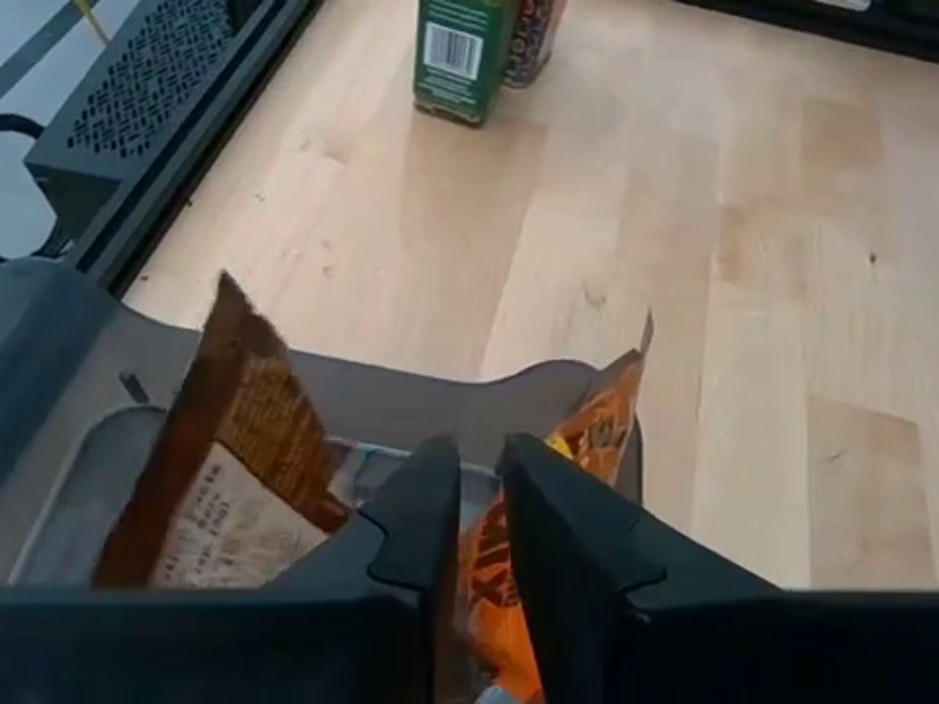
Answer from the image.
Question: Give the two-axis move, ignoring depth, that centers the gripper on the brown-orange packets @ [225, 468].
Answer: Correction is 2.1 inches to the left and 0.6 inches down.

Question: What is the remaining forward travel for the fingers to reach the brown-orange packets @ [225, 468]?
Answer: 1.0 inches in the pointing direction.

